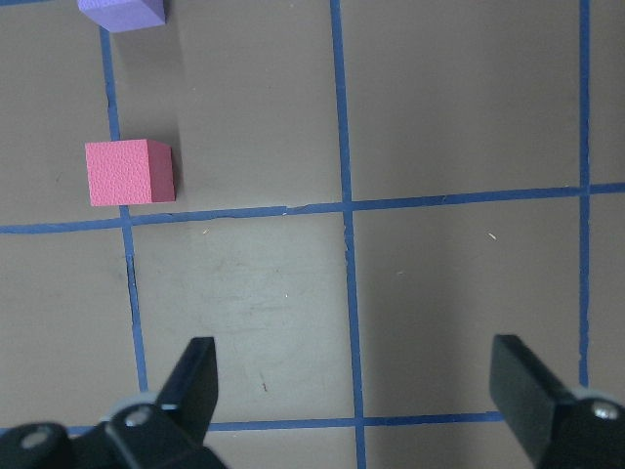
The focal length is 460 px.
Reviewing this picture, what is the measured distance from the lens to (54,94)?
478 mm

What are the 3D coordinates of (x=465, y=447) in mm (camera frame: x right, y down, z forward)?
(158, 235, 498)

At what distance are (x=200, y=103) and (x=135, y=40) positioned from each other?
0.301 feet

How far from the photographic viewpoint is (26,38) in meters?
0.473

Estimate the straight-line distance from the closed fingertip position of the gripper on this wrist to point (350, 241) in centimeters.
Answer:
32.1

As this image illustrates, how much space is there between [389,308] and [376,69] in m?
0.245

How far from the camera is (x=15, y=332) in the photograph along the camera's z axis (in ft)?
1.681

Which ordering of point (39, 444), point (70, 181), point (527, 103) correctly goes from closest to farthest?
point (39, 444) → point (527, 103) → point (70, 181)

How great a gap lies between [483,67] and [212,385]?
0.423m

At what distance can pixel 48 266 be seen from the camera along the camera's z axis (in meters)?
0.500

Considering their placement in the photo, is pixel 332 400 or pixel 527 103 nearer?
pixel 527 103

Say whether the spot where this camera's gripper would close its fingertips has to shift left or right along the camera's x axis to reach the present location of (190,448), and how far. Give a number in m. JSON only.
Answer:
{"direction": "left", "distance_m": 0.035}

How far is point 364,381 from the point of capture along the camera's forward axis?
1.628ft

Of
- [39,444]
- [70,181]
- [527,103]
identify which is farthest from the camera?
[70,181]

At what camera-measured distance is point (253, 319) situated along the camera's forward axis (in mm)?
495

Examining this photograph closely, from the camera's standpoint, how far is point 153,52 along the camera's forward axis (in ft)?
1.532

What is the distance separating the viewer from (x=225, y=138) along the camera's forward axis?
1.552 feet

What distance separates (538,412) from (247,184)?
0.400 meters

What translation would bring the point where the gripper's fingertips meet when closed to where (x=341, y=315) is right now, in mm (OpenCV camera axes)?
(11, 49, 329)

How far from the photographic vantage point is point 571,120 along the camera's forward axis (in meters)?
0.451

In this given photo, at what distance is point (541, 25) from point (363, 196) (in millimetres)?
238

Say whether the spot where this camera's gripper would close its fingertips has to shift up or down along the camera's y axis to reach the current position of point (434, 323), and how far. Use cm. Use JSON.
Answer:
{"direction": "down", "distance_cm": 5.8}

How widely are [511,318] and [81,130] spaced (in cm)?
49.3

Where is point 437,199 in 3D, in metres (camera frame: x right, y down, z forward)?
(0.120, -0.034, 0.468)

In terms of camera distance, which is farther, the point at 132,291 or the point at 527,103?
the point at 132,291

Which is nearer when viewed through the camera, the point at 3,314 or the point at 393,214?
the point at 393,214

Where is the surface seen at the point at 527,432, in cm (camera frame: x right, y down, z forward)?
(5.3, 5.1, 11.7)
